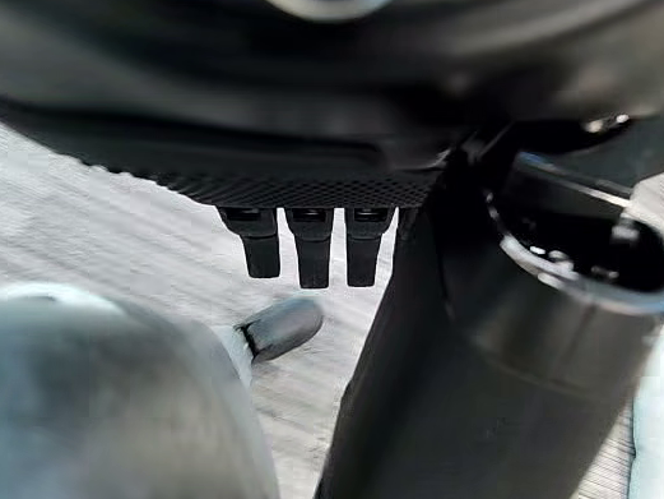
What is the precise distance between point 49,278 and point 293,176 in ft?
2.017

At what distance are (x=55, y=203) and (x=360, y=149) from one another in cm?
64.8

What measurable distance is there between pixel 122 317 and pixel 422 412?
0.459ft

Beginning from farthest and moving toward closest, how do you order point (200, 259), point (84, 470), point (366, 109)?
1. point (200, 259)
2. point (84, 470)
3. point (366, 109)

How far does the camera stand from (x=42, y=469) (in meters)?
0.127

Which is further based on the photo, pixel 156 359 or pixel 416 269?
pixel 156 359

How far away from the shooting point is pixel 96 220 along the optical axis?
1.909 ft

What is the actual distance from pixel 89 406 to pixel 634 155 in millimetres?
136

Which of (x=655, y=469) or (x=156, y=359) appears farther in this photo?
(x=655, y=469)

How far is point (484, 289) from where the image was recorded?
2.55 inches

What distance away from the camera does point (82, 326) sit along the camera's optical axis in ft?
0.418

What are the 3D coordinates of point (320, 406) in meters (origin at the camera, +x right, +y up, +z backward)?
(-0.017, -0.247, -0.610)

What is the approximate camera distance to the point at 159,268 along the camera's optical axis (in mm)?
590

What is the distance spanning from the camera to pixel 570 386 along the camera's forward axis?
0.062 metres

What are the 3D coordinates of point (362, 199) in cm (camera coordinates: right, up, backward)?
(0.7, 1.2, -9.0)

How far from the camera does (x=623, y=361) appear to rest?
60 millimetres

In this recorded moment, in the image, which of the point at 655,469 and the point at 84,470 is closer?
the point at 84,470

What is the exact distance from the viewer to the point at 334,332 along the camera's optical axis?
2.070 feet

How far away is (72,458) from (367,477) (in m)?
0.097

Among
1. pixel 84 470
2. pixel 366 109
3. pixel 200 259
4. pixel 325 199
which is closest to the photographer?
pixel 366 109

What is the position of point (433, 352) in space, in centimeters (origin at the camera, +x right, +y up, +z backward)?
(2.0, -2.0, -7.3)

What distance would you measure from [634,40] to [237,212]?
4.08 inches

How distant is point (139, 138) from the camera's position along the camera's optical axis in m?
0.062
